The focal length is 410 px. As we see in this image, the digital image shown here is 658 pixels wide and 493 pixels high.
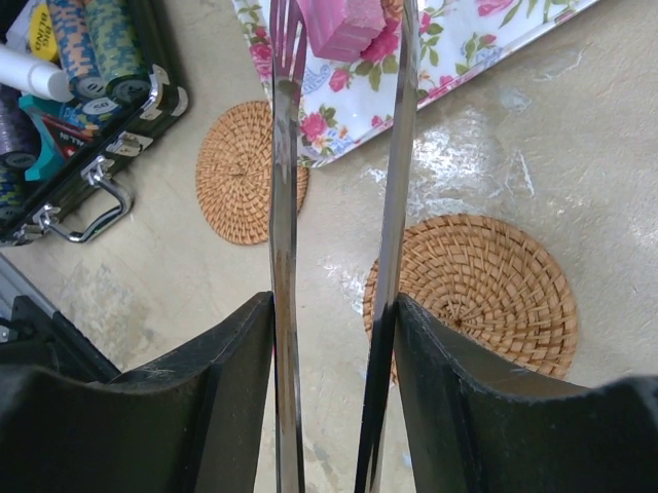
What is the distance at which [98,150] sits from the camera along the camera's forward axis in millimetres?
315

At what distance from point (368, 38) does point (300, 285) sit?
0.490 ft

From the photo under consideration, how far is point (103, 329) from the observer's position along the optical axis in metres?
0.388

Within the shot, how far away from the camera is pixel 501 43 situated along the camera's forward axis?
0.193 meters

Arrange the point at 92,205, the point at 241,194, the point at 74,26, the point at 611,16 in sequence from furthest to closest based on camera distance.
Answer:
the point at 92,205
the point at 74,26
the point at 241,194
the point at 611,16

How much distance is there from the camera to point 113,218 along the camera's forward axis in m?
0.358

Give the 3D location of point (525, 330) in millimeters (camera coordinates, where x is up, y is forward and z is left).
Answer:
(-37, 191, -90)

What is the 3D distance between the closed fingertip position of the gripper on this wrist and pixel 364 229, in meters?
0.096

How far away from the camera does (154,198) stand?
0.337 meters

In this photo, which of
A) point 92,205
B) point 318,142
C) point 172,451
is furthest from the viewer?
point 92,205

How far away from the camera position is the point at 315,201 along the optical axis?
255 millimetres

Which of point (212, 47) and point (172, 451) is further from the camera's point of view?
point (212, 47)

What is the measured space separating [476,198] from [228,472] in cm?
16.9

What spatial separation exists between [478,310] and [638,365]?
69mm

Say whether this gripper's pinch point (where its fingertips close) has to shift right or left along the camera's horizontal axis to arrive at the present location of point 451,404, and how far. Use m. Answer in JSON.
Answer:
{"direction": "right", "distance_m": 0.022}

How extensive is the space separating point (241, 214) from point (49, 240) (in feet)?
0.949

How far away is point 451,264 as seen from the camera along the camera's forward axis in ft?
0.682

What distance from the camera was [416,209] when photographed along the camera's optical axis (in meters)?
0.221

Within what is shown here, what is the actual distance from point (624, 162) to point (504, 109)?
0.058 metres

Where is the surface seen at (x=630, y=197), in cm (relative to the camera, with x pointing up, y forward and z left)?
(2.4, 17.2, -12.6)

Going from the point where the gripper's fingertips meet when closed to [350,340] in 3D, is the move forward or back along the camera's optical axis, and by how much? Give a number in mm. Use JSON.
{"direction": "forward", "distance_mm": 97}

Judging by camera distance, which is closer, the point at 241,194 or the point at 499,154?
the point at 499,154

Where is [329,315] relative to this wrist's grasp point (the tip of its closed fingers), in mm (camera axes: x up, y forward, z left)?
(-22, 104, 3)

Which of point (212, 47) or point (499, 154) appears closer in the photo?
point (499, 154)

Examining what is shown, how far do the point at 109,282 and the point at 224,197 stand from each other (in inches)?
6.91

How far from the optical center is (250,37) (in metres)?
0.257

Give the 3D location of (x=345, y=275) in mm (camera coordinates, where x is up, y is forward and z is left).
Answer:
(-14, 246, -5)
